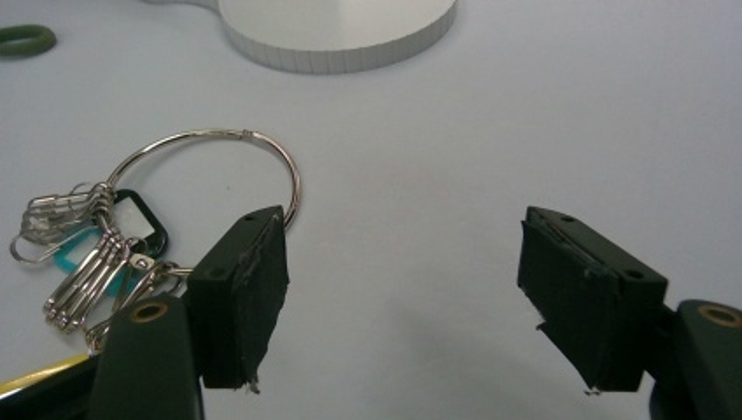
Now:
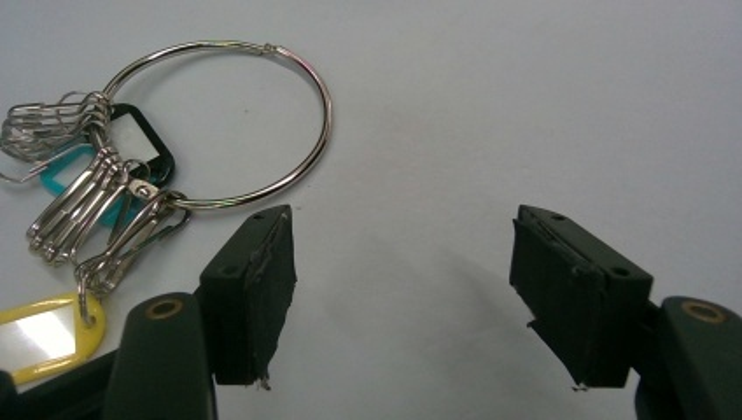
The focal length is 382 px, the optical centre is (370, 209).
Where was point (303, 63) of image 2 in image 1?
[275, 145]
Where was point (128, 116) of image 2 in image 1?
[128, 199]
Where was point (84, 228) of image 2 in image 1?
[93, 298]
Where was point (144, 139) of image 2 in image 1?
[142, 218]
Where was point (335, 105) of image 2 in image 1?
[302, 178]
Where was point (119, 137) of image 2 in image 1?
[121, 218]
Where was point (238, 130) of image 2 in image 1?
[222, 204]
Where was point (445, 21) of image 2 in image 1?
[393, 100]
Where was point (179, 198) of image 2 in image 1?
[172, 267]
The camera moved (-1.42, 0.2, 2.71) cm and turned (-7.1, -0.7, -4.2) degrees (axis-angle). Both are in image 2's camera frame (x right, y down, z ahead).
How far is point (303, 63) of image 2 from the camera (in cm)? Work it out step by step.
In image 1: (275, 145)
Lens distortion: small
Corrected for the turn = (275, 145) rotated by (7.1, 0.7, 4.2) degrees = (284, 88)
Shift in y = 88 - 63 = 25 px
Pixels from centre = 88 - 209 = -121 px
Depth = (focal length × move down - pixels from centre × move ahead) / shift = (382 × 0.2 - (-121) × 2.71) / 25 = (76.4 - (-327.91)) / 25 = 404.31 / 25 = 16.2 cm
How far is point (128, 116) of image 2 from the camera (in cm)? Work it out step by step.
In image 1: (128, 199)
Lens distortion: small
Corrected for the turn = (128, 199) rotated by (7.1, 0.7, 4.2) degrees = (134, 134)
Shift in y = 134 - 116 = 18 px
Pixels from centre = 134 - 209 = -75 px
Depth = (focal length × move down - pixels from centre × move ahead) / shift = (382 × 0.2 - (-75) × 2.71) / 18 = (76.4 - (-203.25)) / 18 = 279.65 / 18 = 15.5 cm
